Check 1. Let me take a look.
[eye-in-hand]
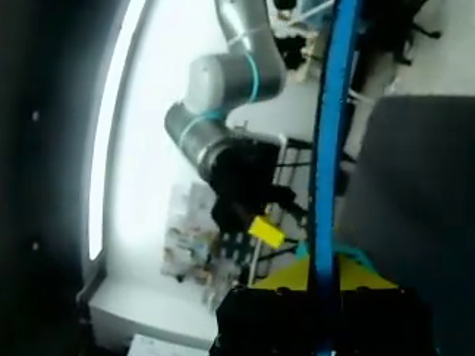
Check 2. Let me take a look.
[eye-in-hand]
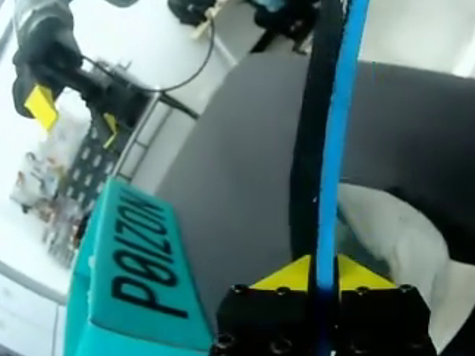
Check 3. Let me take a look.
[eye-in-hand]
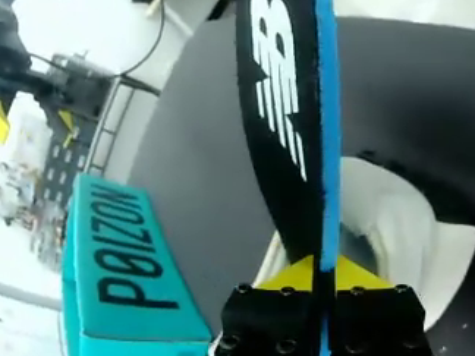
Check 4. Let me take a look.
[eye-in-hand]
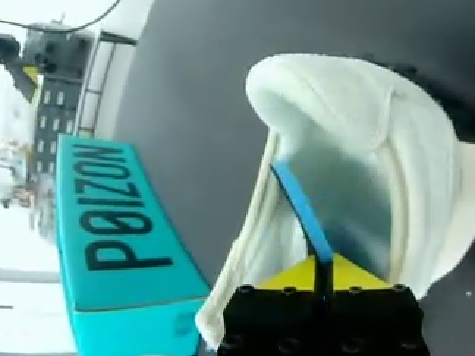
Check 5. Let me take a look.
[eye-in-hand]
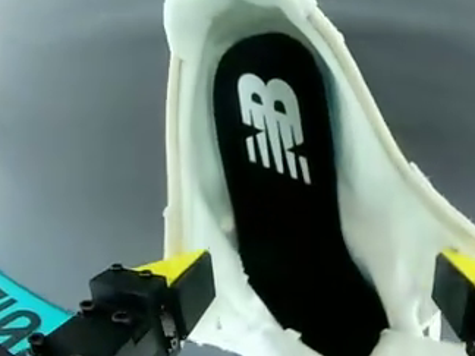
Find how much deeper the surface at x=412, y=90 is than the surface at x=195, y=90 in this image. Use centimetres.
By about 4.0 cm.

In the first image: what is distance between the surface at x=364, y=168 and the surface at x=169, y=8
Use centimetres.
The distance is about 286.0 cm.

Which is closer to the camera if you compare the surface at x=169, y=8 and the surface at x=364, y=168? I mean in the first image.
Looks like the surface at x=364, y=168.

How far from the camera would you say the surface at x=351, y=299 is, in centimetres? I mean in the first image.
8.4 cm.

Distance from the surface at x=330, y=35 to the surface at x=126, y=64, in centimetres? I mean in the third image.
approx 299.4 cm

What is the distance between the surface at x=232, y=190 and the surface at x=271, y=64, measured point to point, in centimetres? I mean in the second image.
Close to 27.7 cm.

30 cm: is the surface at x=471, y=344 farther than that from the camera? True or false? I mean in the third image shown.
False

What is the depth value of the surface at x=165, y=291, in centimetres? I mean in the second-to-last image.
The camera is 31.5 cm from the surface at x=165, y=291.

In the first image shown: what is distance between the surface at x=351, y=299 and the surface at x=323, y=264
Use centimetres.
Close to 1.6 cm.

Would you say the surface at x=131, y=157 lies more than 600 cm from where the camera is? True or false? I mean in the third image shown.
False

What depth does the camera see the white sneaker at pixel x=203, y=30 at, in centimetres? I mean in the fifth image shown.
Maybe 10.9 cm.

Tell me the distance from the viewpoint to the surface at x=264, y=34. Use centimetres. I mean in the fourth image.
The depth is 27.9 cm.

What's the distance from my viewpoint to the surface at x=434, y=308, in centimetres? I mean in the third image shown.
Around 14.4 cm.

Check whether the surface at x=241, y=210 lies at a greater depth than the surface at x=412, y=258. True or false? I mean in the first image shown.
False

